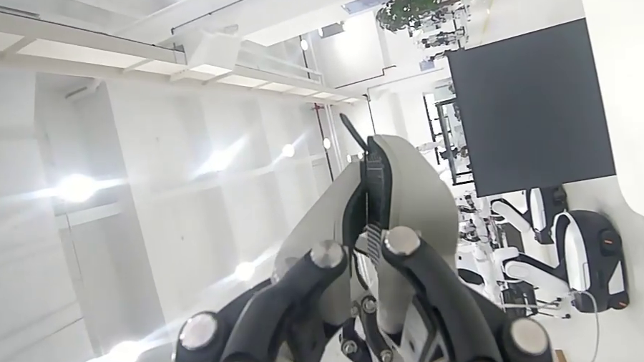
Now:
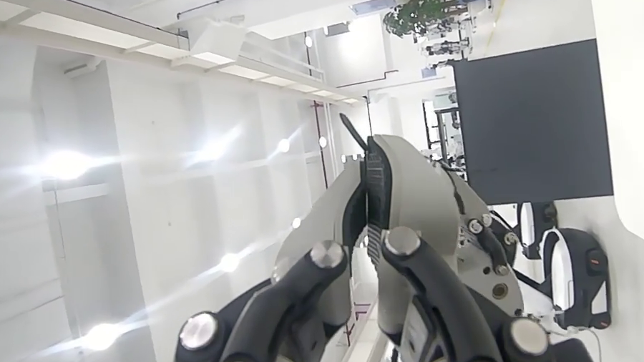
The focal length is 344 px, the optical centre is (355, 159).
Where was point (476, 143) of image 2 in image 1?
[477, 133]
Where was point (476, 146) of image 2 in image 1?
[477, 136]
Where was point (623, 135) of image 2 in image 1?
[619, 116]
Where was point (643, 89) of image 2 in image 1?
[634, 67]
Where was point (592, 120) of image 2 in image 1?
[593, 100]
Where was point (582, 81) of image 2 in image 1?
[579, 61]
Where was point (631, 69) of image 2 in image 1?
[620, 48]
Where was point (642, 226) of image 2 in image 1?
out of view
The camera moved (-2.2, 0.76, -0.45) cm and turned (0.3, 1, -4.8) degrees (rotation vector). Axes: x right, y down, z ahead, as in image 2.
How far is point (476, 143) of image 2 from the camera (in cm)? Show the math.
Match in image 1: (477, 133)
Lens distortion: small
Corrected for the turn = (477, 133) rotated by (-0.3, -1, 4.8) degrees = (472, 145)
Disparity in x = 472 − 476 = -4 px, too small to triangulate
Estimated depth ≈ 167.8 cm
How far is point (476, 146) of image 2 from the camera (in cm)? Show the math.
Match in image 1: (477, 136)
Lens distortion: small
Corrected for the turn = (477, 136) rotated by (-0.3, -1, 4.8) degrees = (472, 148)
Disparity in x = 472 − 476 = -4 px, too small to triangulate
Estimated depth ≈ 167.9 cm
